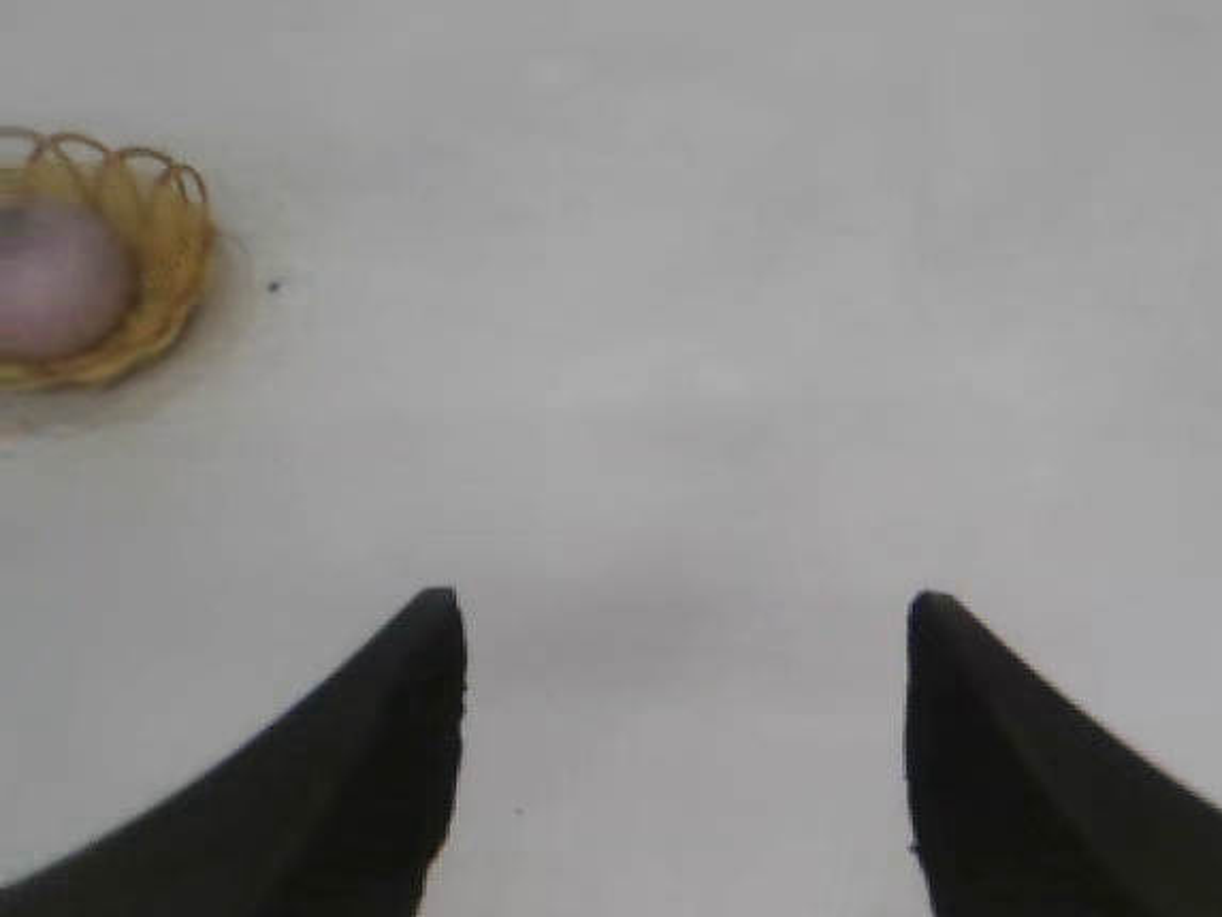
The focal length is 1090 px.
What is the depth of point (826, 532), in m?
0.35
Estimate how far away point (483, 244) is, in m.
0.44
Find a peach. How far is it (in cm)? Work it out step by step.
Pixel: (54, 278)
Edge pixels: (67, 203), (67, 355)
Apparent size = 355 - 203 = 152 px
Real size ≈ 5.7 cm
Depth = focal length · real size / apparent size = 1090 · 5.7 / 152 = 40.9 cm
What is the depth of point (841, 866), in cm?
29.8
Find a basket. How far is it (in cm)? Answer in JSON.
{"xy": [161, 216], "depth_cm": 43.5}
